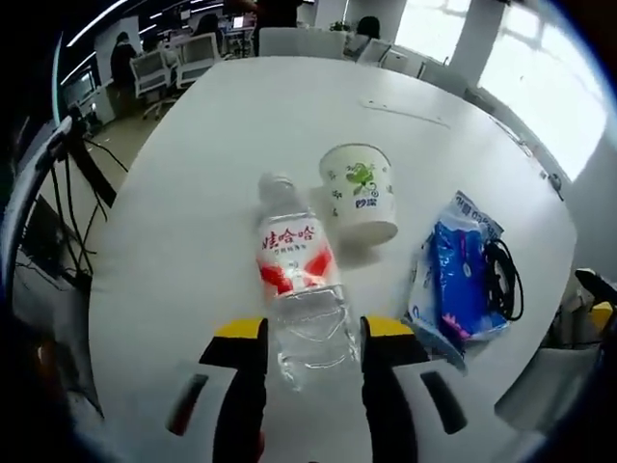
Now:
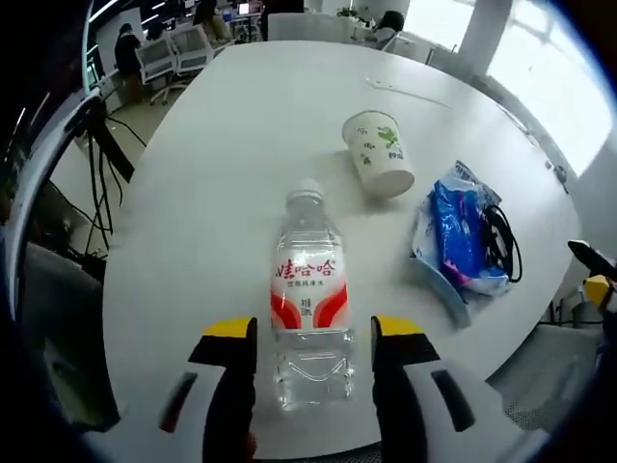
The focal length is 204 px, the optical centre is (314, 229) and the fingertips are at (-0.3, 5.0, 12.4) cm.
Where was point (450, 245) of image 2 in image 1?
[449, 294]
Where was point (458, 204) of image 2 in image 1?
[459, 244]
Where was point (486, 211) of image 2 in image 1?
[488, 247]
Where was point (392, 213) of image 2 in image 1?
[381, 264]
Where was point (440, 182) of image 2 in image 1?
[440, 224]
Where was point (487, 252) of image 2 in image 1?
[489, 297]
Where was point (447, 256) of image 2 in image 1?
[446, 308]
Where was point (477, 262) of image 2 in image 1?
[478, 308]
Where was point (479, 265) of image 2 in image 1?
[480, 311]
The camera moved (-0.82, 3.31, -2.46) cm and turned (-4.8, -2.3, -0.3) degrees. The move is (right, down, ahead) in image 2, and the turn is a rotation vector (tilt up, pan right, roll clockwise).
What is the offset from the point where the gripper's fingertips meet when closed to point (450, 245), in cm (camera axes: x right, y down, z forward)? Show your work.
Match in image 1: (449, 294)
Lens distortion: too large to triangulate
Depth ~ 17.4 cm
Right of the camera ~ 13.9 cm
Down from the camera ~ 1.6 cm
From the fingertips = (right, down, depth) - fingertips = (13.9, 1.6, 17.4) - (-0.3, 5.0, 12.4) = (14.2, -3.4, 5.0) cm
Between the fingers? no
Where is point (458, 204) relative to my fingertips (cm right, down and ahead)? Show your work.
Match in image 1: (459, 244)
Lens distortion: too large to triangulate
Depth ~ 19.6 cm
Right of the camera ~ 17.0 cm
Down from the camera ~ -3.0 cm
From the fingertips = (right, down, depth) - fingertips = (17.0, -3.0, 19.6) - (-0.3, 5.0, 12.4) = (17.3, -8.0, 7.2) cm
Between the fingers? no
